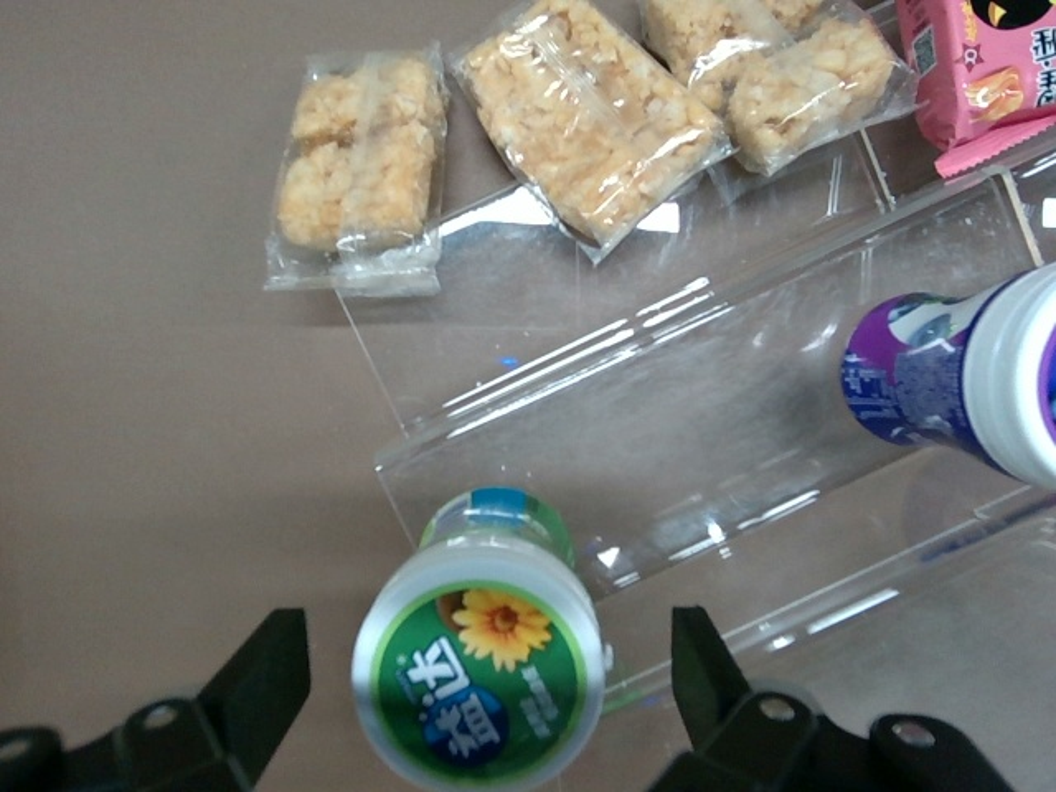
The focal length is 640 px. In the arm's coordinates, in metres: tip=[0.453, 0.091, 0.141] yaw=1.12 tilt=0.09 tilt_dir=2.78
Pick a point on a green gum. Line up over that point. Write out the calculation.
Green gum: at (479, 665)
Going straight down, the gripper lands at: (495, 615)
Gap right in the image ≈ -0.002 m
Gap up in the image ≈ -0.002 m
Image right, in the arm's axes = (cos(yaw), sin(yaw)) = (cos(1.12), sin(1.12)) = (0.436, 0.900)
Image up, in the arm's axes = (-sin(yaw), cos(yaw)) = (-0.900, 0.436)
Move = gap right × image right + gap up × image up = -0.002 × (0.436, 0.900) + (-0.002) × (-0.900, 0.436) = (0.001, -0.003) m
New position = tip + move = (0.453, 0.091) + (0.001, -0.003) = (0.454, 0.088) m
Distance to move = √(0.001² + (-0.003)²) = 0.003 m
Lined up to begin with (within 0.02 m)? 0.003 < 0.02, so yes
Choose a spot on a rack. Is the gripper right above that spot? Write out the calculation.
Rack: at (693, 429)
Going straight down, the gripper lands at: (495, 615)
Gap right in the image ≈ 0.083 m
Gap up in the image ≈ 0.031 m
Image right, in the arm's axes = (cos(yaw), sin(yaw)) = (cos(1.12), sin(1.12)) = (0.436, 0.900)
Image up, in the arm's axes = (-sin(yaw), cos(yaw)) = (-0.900, 0.436)
Move = gap right × image right + gap up × image up = 0.083 × (0.436, 0.900) + 0.031 × (-0.900, 0.436) = (0.008, 0.088) m
New position = tip + move = (0.453, 0.091) + (0.008, 0.088) = (0.461, 0.179) m
Distance to move = √(0.008² + 0.088²) = 0.088 m
Lined up (within 0.02 m)? 0.088 ≥ 0.02, so no
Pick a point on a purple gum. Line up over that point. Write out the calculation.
Purple gum: at (967, 375)
Going straight down, the gripper lands at: (495, 615)
Gap right in the image ≈ 0.111 m
Gap up in the image ≈ 0.057 m
Image right, in the arm's axes = (cos(yaw), sin(yaw)) = (cos(1.12), sin(1.12)) = (0.436, 0.900)
Image up, in the arm's axes = (-sin(yaw), cos(yaw)) = (-0.900, 0.436)
Move = gap right × image right + gap up × image up = 0.111 × (0.436, 0.900) + 0.057 × (-0.900, 0.436) = (-0.003, 0.125) m
New position = tip + move = (0.453, 0.091) + (-0.003, 0.125) = (0.450, 0.216) m
Distance to move = √((-0.003)² + 0.125²) = 0.125 m
Lined up to begin with (within 0.02 m)? 0.125 ≥ 0.02, so no
